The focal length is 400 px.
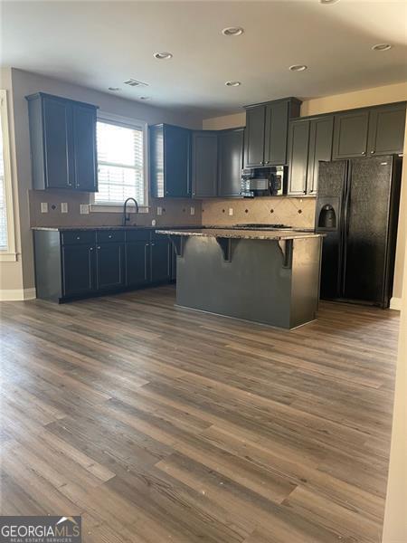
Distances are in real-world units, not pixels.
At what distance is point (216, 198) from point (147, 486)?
6158mm

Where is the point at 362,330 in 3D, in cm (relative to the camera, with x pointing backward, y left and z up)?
(-400, -157, -59)

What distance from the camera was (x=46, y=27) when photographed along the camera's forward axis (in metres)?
3.76

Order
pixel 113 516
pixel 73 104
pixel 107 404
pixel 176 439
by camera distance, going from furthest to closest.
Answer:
pixel 73 104
pixel 107 404
pixel 176 439
pixel 113 516

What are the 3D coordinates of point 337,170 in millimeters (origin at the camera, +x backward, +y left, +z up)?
(-5188, -1721, 1292)

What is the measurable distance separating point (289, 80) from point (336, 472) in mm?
4767

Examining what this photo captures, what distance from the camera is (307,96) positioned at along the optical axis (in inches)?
231

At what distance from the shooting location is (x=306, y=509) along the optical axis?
61.4 inches

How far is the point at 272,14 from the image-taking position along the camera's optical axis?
3461 millimetres

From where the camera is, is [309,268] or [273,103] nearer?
[309,268]

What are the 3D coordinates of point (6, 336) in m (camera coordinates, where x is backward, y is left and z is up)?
(-3.72, 1.81, -0.59)

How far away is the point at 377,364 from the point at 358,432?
109 centimetres

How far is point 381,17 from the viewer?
348 centimetres

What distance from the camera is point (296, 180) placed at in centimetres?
602

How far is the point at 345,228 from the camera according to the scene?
516 cm

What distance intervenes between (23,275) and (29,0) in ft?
10.3

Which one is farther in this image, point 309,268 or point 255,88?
point 255,88

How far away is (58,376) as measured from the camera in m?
2.80

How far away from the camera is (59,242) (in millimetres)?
4957

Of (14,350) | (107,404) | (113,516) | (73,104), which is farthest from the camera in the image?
(73,104)

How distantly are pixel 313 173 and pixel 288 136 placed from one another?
0.71m

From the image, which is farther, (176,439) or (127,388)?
(127,388)

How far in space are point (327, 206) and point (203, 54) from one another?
2.41m
